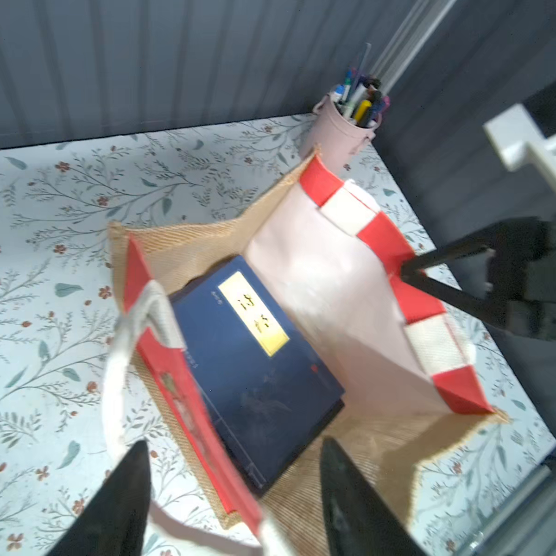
Determine whether the yellow label at pixel (254, 314) is positioned to the right of the gripper in the frame.
[a] No
[b] Yes
Answer: [b] Yes
Depth estimate for the yellow label at pixel (254, 314), please.
[a] 102.2cm
[b] 59.0cm
[c] 19.7cm
[d] 34.1cm
Answer: [d] 34.1cm
